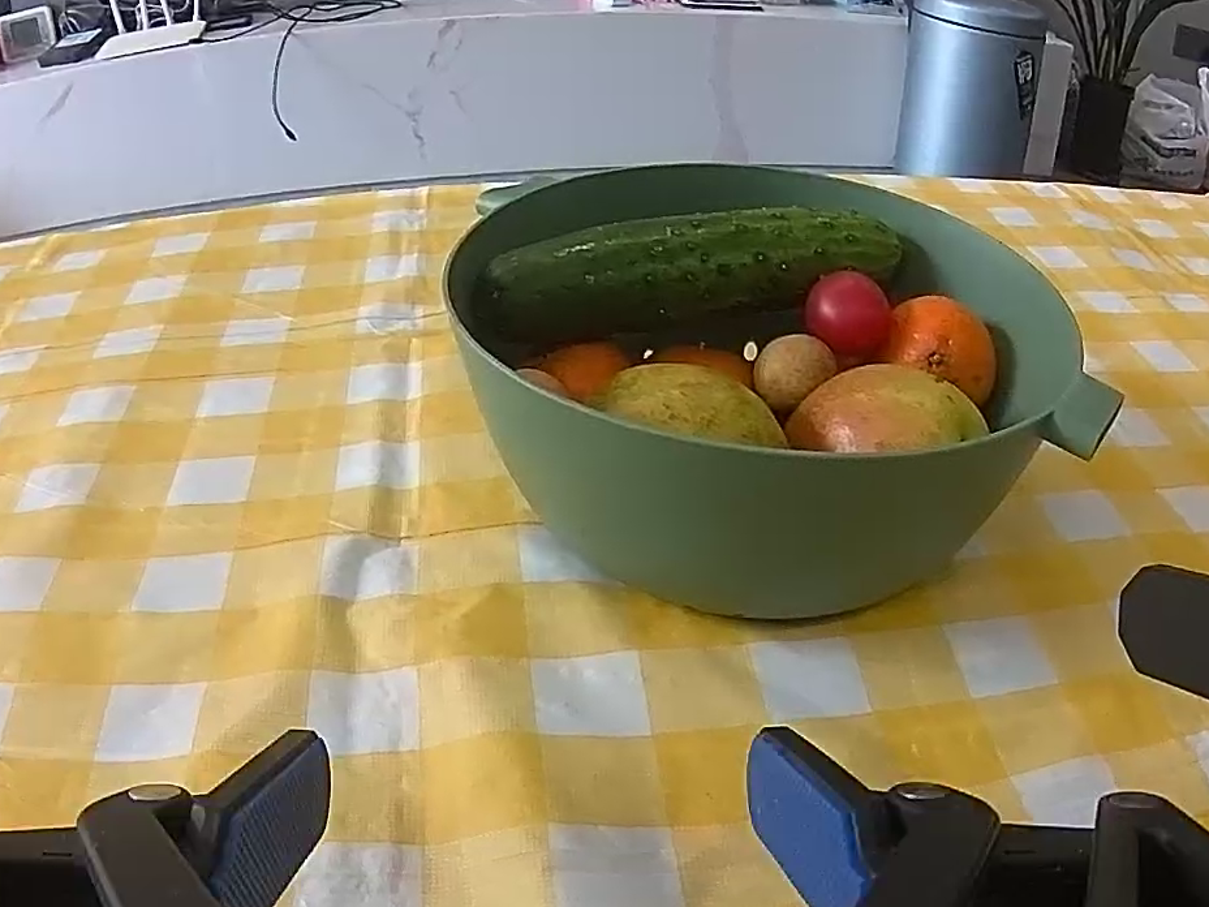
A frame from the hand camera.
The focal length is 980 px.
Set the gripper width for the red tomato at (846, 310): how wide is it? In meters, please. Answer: 0.03 meters.
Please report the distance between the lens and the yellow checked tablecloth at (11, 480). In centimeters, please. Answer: 35 centimeters.
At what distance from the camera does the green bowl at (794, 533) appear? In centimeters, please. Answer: 23 centimeters.
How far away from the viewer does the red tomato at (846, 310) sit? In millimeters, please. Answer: 303 millimeters.
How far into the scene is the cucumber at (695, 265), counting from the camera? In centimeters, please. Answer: 31 centimeters.
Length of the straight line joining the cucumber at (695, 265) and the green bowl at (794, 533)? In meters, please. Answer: 0.12 meters.
